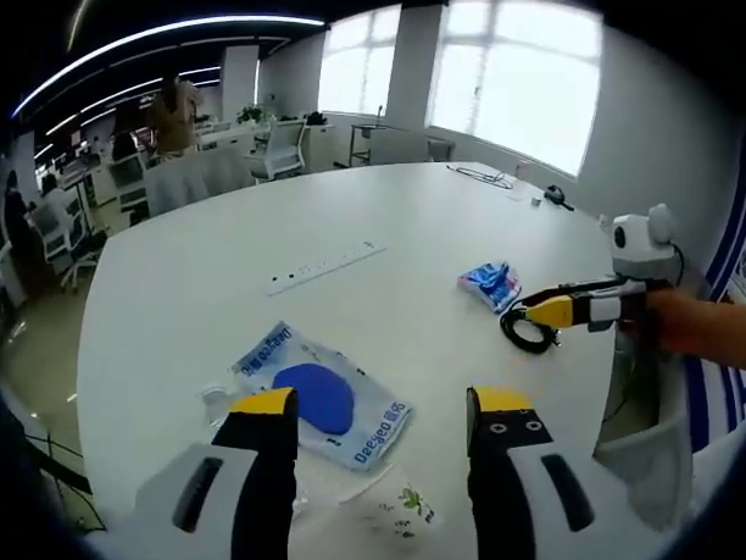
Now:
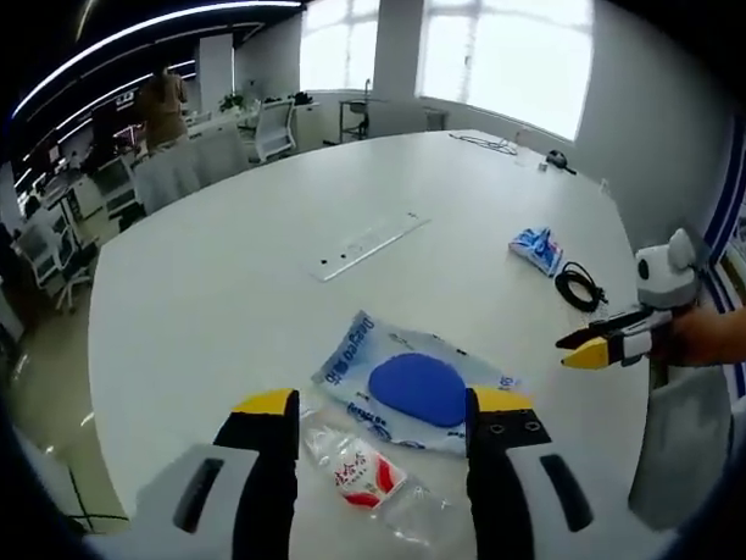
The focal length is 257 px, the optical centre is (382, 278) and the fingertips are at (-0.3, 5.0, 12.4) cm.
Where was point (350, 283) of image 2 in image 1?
[290, 300]
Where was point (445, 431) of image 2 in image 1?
[325, 436]
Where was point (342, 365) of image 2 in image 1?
[256, 362]
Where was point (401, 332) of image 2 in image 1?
[313, 346]
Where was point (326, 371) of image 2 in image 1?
[242, 364]
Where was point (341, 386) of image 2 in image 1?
[253, 378]
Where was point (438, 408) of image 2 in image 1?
[325, 415]
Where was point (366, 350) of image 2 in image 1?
[279, 355]
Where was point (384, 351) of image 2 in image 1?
[293, 359]
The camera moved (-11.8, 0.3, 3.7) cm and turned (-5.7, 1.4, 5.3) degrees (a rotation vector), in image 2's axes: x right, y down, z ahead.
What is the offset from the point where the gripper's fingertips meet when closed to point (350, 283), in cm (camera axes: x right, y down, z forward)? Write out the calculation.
Match in image 1: (290, 300)
Lens distortion: too large to triangulate
Depth ≈ 37.8 cm
Right of the camera = (x − centre x) × depth ÷ focal length = (350 − 382) × 37.8 ÷ 257 = -4.7 cm
Down from the camera = (y − centre y) × depth ÷ focal length = (283 − 278) × 37.8 ÷ 257 = 0.7 cm
Offset = (right, down, depth) − fingertips = (-4.7, 0.7, 37.8) − (-0.3, 5.0, 12.4) = (-4.4, -4.3, 25.4) cm
Is that point where the fingertips would close? no
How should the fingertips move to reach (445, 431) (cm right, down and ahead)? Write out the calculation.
Match in image 1: (325, 436)
Lens distortion: too large to triangulate
Depth ≈ 22.3 cm
Right of the camera ≈ 6.4 cm
Down from the camera ≈ 15.6 cm
Offset = (right, down, depth) − fingertips = (6.4, 15.6, 22.3) − (-0.3, 5.0, 12.4) = (6.7, 10.6, 9.9) cm
Is that point where the fingertips would close? no
